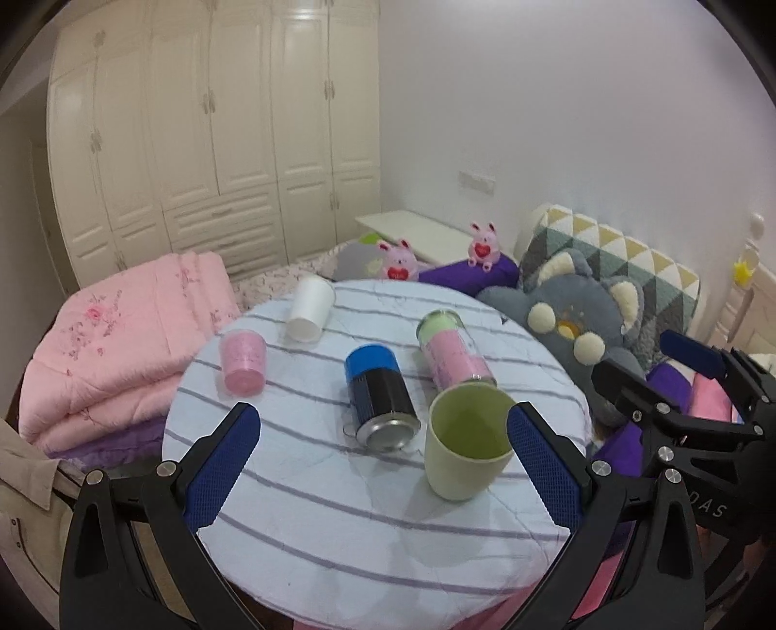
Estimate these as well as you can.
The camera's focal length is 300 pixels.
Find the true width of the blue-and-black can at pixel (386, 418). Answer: 5.8 centimetres.
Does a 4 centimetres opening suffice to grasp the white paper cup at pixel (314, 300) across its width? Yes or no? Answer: No.
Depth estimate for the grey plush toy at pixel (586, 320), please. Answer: 69.7 centimetres.
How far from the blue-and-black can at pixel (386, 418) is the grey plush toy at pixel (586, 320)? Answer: 71.9 centimetres.
